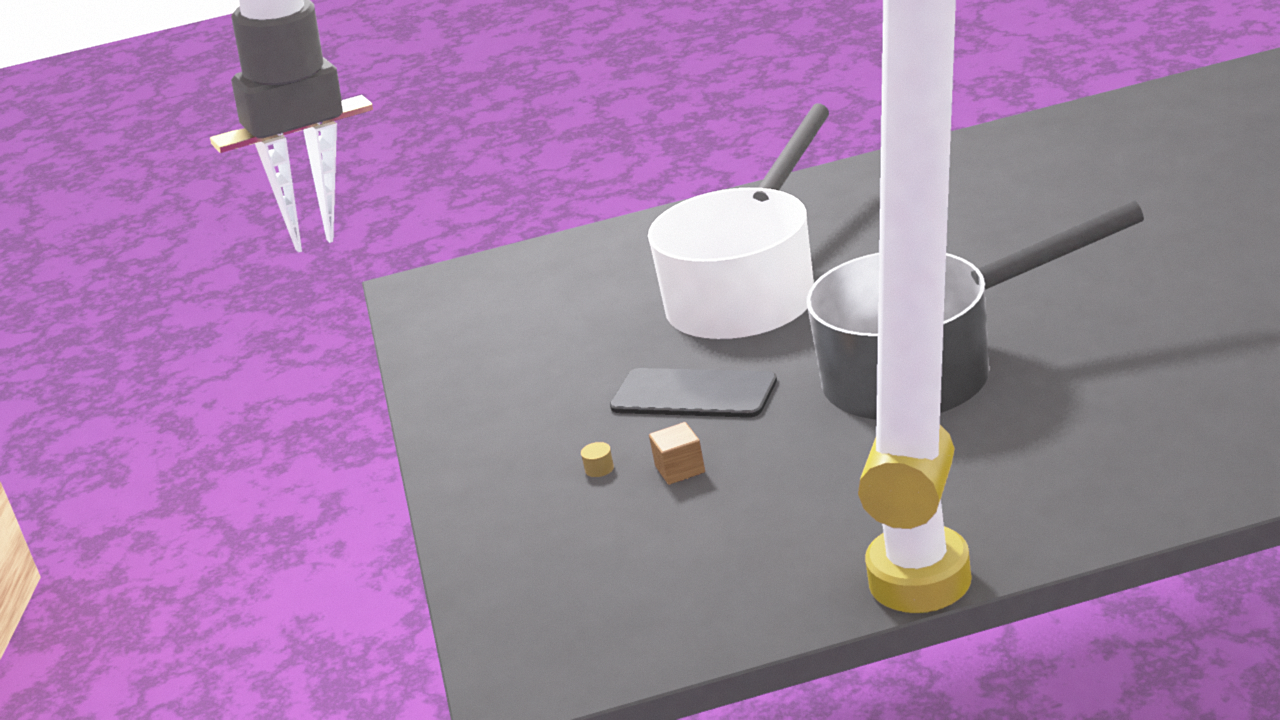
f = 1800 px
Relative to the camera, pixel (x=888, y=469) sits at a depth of 1.40 m.
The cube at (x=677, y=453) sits 1.67 m from the camera.
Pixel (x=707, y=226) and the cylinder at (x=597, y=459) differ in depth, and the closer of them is the cylinder at (x=597, y=459).
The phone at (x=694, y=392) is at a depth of 1.80 m.
